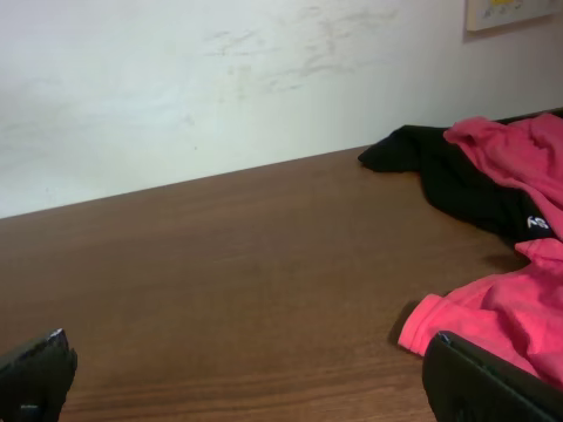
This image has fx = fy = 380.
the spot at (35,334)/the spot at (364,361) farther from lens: The spot at (35,334).
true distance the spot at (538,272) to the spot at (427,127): 320 millimetres.
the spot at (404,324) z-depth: 307 millimetres.
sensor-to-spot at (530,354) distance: 257 millimetres.
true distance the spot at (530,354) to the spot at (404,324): 81 millimetres.
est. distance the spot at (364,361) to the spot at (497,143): 336 millimetres.
